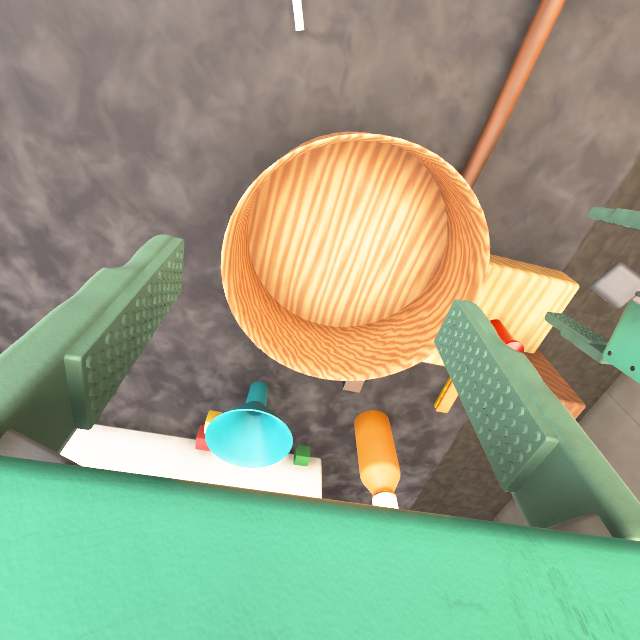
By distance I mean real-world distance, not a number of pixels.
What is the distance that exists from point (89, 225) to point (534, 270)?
550 mm

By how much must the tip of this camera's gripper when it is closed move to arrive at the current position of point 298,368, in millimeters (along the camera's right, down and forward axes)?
(-25, 67, 292)

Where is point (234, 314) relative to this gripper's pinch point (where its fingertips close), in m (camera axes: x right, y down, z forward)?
(-0.091, 0.004, 0.248)

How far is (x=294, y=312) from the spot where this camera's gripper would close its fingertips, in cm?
37.0

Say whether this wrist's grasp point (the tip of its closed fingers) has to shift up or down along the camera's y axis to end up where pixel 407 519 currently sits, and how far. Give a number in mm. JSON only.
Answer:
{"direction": "down", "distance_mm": 36}

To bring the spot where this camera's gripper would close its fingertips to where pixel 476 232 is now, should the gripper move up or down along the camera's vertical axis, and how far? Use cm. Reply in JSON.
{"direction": "up", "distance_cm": 7.6}

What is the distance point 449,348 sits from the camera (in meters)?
0.144

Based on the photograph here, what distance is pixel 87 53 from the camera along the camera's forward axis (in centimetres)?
36.3

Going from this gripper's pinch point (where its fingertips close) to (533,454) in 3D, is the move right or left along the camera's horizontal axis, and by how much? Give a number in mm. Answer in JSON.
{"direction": "right", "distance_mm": 53}

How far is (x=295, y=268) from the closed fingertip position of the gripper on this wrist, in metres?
0.342

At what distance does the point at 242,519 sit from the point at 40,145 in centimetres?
51.6

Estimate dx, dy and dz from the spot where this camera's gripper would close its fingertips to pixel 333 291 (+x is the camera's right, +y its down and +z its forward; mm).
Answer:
(18, -29, 354)

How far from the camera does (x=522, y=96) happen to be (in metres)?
0.386

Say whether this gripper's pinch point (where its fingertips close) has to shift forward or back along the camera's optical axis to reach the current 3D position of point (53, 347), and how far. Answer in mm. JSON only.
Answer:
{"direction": "back", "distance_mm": 72}

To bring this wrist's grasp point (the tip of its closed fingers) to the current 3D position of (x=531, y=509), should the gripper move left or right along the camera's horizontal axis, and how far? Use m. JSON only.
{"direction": "right", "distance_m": 0.053}

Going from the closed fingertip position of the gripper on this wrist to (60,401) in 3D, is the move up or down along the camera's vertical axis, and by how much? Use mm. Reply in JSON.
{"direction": "down", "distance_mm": 27}

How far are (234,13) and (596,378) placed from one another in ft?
6.609

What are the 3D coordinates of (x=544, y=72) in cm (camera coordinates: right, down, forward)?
(22.7, -25.0, 37.5)

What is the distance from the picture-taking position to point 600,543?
0.172 feet

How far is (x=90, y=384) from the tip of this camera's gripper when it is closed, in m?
0.085
